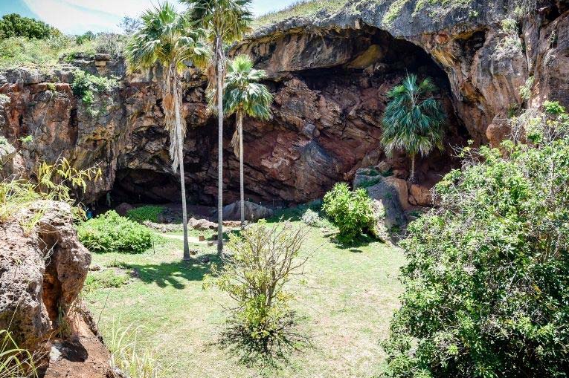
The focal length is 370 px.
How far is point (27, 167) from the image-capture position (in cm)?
1984

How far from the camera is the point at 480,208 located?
246 inches

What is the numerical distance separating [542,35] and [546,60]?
47.4 inches

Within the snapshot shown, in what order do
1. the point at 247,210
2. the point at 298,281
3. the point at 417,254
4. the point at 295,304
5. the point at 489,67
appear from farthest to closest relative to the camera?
the point at 247,210
the point at 489,67
the point at 298,281
the point at 295,304
the point at 417,254

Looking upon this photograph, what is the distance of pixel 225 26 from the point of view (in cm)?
1599

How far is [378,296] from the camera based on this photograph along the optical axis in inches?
452

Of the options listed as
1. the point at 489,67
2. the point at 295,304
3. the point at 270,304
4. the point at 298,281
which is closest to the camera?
the point at 270,304

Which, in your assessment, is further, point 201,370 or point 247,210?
point 247,210

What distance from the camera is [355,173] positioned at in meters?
24.4

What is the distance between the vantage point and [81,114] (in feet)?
72.6

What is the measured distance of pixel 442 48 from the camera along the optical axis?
17.8 m

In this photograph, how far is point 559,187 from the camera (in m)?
5.82

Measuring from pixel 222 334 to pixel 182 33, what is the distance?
456 inches

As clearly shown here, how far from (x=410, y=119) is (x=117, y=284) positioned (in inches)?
634

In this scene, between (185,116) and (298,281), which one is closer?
(298,281)

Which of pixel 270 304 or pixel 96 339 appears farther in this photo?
pixel 270 304

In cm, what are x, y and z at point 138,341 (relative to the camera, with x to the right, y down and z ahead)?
(-334, 349, 857)

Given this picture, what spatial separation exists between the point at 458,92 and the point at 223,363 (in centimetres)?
1735

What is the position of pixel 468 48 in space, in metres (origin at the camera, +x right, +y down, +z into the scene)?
(8.78, -6.70, 17.04)

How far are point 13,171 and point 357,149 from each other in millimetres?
19955

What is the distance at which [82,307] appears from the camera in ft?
17.8

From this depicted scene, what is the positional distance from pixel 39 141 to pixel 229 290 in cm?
1775

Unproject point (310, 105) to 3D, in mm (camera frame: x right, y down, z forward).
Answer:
(1906, -6079, 26313)
